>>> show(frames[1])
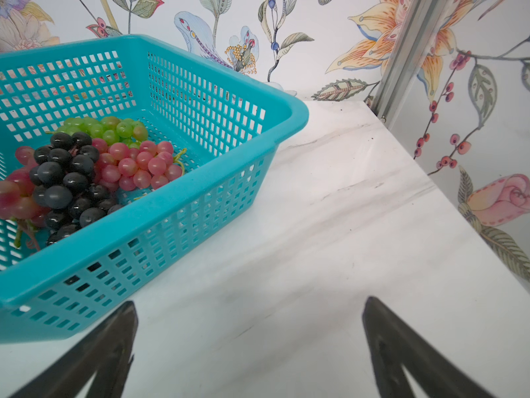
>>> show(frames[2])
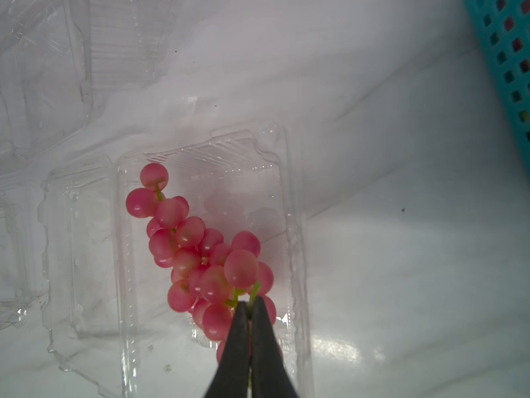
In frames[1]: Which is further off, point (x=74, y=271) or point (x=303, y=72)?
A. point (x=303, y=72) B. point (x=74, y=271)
A. point (x=303, y=72)
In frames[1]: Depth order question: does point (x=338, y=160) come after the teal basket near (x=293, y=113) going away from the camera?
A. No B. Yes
B. Yes
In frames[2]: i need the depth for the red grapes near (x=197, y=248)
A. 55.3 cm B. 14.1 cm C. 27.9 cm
B. 14.1 cm
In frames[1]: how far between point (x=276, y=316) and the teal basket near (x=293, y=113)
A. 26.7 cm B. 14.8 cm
B. 14.8 cm
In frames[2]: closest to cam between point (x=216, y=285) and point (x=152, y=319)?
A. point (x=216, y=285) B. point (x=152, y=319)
A. point (x=216, y=285)
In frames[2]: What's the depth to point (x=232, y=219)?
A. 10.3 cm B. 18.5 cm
B. 18.5 cm
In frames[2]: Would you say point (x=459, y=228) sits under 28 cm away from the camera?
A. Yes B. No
A. Yes
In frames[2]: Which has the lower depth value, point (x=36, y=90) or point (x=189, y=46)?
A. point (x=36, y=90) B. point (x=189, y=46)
B. point (x=189, y=46)
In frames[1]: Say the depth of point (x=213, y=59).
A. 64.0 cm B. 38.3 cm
B. 38.3 cm
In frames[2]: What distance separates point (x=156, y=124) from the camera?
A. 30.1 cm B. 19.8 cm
B. 19.8 cm
